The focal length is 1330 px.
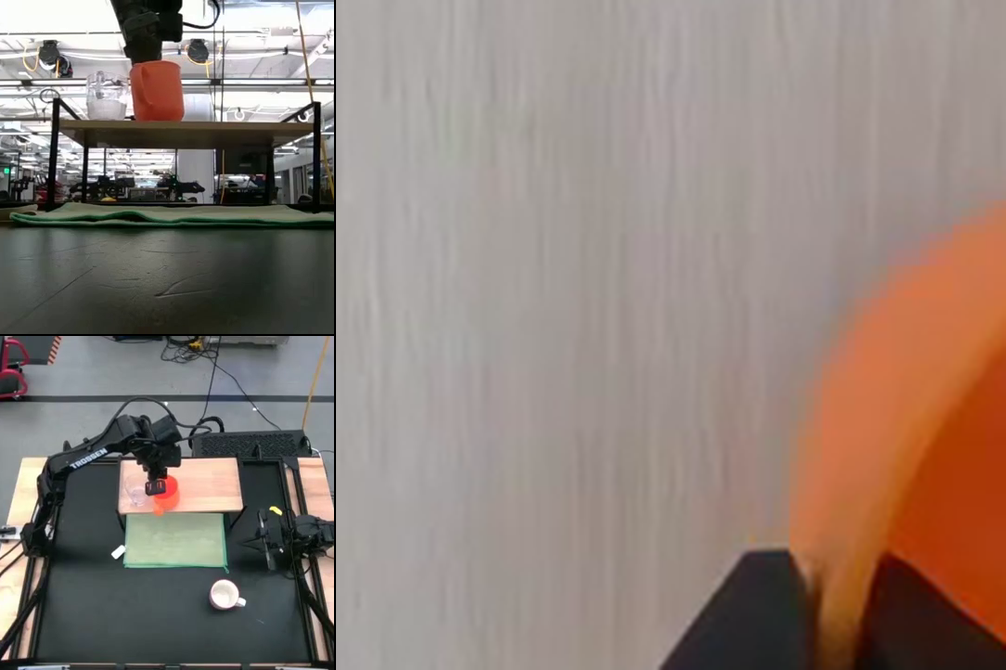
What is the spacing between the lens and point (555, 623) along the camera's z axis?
0.594ft

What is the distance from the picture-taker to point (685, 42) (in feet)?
0.600

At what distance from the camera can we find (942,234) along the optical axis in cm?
17.9

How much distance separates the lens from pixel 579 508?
0.181 metres

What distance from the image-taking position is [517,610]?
182 mm

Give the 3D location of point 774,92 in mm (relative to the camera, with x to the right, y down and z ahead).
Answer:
(14, -33, 182)

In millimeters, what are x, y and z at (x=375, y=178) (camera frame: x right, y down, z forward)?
(-41, -22, 186)

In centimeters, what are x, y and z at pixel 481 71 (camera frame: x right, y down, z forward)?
(-2.6, -3.6, 18.6)

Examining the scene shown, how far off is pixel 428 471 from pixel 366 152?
45 millimetres

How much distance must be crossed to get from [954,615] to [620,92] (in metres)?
0.109

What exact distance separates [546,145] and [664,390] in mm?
37

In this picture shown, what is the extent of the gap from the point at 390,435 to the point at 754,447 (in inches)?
1.98

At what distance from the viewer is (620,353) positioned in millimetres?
182

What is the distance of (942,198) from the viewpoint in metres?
0.180

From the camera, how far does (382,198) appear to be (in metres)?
0.186

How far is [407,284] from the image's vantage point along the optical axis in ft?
0.606
